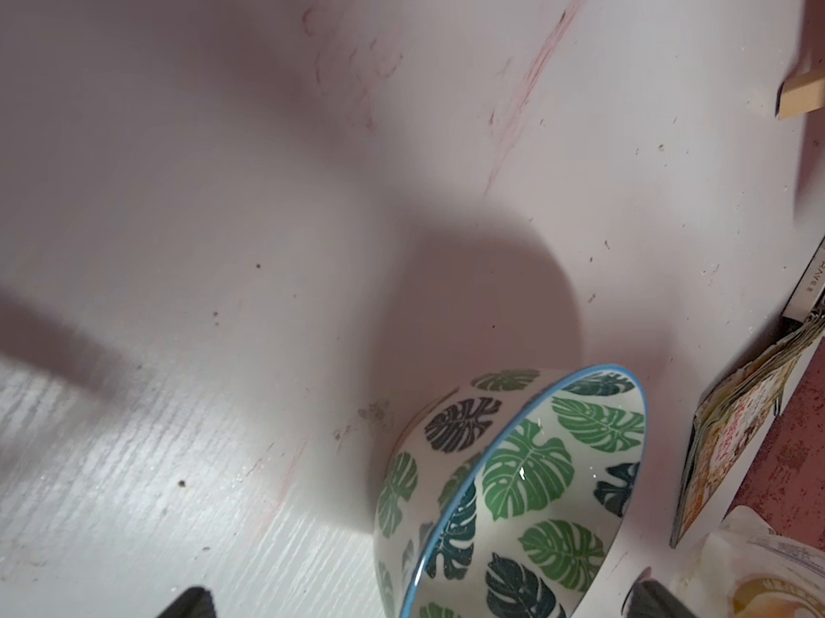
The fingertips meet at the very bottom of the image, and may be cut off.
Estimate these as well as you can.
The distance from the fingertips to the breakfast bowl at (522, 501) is 12.7 cm.
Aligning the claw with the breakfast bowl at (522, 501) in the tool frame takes 4.4 cm right and 7.0 cm down.
